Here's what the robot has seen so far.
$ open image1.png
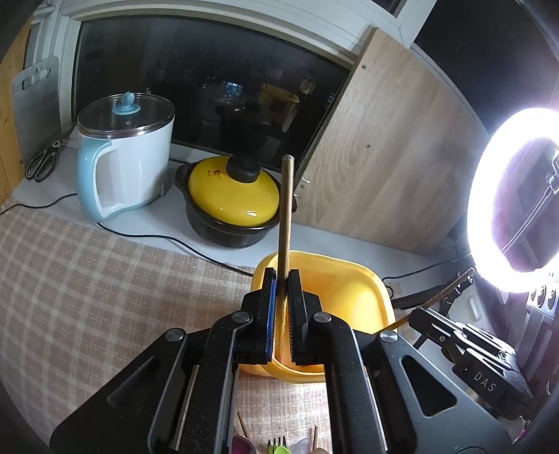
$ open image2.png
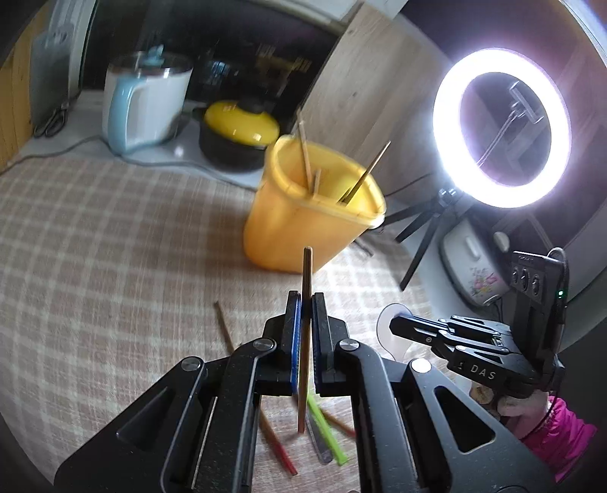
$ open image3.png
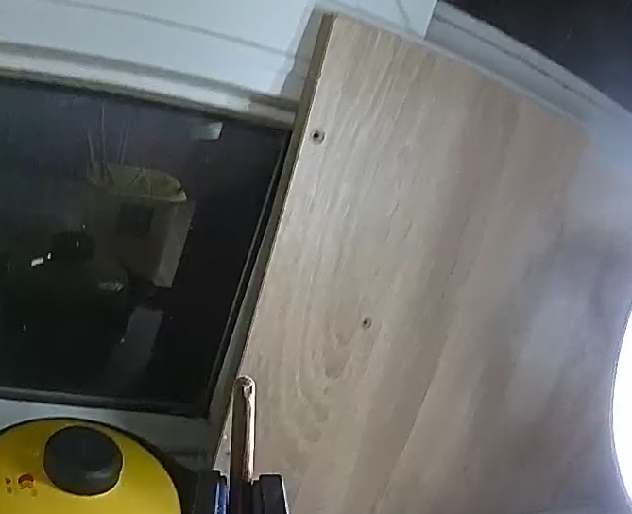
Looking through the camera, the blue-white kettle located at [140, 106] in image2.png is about 0.252 meters away.
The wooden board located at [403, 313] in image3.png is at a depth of 0.450 meters.
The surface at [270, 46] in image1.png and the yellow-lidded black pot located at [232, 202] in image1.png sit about 0.302 meters from each other.
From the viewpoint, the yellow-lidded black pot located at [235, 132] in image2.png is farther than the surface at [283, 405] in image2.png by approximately 0.124 meters.
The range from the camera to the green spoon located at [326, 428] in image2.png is 0.198 meters.
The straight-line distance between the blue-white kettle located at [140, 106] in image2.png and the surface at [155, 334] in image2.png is 0.330 meters.
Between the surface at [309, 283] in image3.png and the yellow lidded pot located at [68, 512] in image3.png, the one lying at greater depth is the surface at [309, 283] in image3.png.
